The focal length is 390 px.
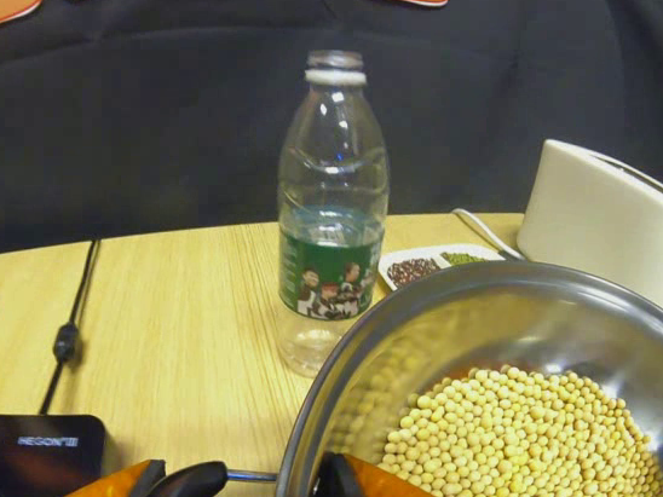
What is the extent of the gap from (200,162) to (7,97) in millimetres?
285

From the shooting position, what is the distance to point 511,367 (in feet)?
0.719

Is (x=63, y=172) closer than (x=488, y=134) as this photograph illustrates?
Yes

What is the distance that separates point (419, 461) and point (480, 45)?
1.800 ft

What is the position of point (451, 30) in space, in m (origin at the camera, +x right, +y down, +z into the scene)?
(0.184, -0.334, 0.431)

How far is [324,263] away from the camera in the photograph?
0.224 meters

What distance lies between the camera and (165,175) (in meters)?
0.462

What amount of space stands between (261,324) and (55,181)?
37.2 centimetres

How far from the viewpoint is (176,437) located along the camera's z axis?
0.195 m

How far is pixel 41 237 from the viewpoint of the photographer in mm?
444

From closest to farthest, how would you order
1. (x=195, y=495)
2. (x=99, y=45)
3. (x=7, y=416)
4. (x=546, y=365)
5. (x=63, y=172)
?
(x=195, y=495) < (x=7, y=416) < (x=546, y=365) < (x=99, y=45) < (x=63, y=172)

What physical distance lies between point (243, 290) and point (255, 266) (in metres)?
0.044

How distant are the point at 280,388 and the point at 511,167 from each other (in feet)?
1.612

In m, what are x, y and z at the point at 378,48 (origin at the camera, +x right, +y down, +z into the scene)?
(0.076, -0.289, 0.435)

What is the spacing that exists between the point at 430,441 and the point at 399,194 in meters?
0.406

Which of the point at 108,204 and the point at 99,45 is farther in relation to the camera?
the point at 108,204

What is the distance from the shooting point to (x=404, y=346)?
18.2 centimetres

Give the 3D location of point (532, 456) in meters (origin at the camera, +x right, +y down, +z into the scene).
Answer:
(0.122, 0.120, 0.165)

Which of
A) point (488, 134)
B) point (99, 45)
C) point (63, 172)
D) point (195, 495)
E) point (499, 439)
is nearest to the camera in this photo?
point (195, 495)

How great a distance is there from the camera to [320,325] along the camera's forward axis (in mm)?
246

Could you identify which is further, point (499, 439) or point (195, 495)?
point (499, 439)

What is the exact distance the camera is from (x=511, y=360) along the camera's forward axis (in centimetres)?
21.9

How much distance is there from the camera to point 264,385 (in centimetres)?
24.6
